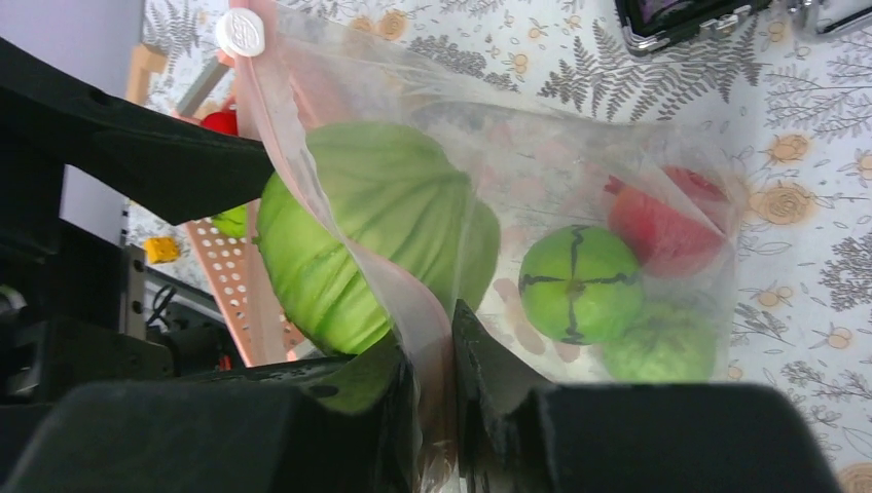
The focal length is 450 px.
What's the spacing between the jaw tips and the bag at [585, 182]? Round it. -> 23cm
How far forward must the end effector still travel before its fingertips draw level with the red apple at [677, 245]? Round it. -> 12cm
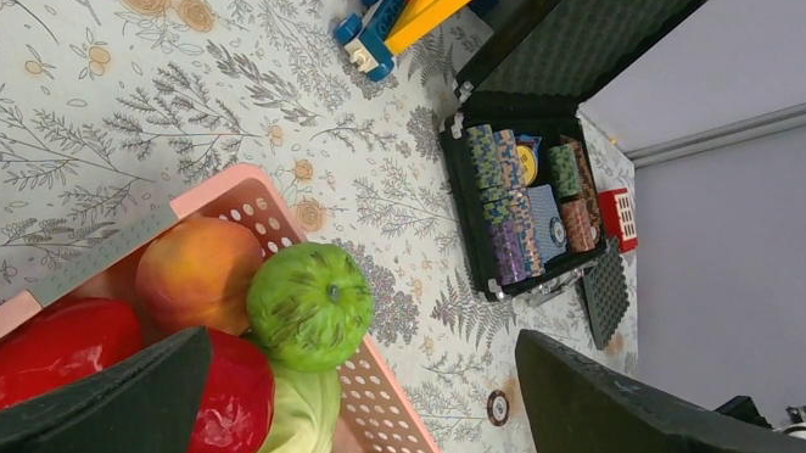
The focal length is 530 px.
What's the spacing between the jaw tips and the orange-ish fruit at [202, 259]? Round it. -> 17cm
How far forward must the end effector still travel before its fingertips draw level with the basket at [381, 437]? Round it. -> 9cm
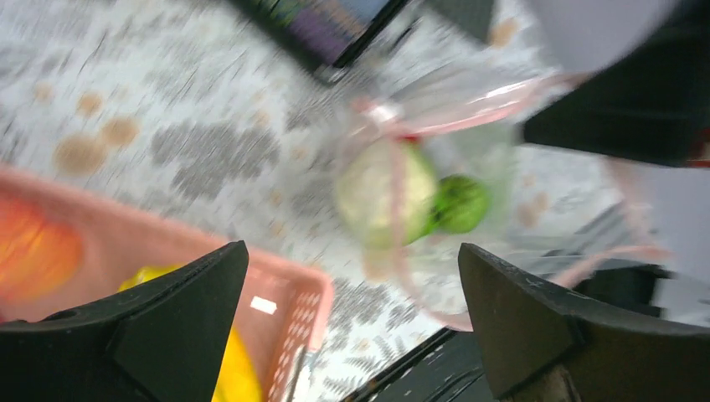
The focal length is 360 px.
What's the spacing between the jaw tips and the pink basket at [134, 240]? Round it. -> 28cm
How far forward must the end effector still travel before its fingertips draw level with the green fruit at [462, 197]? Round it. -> 20cm
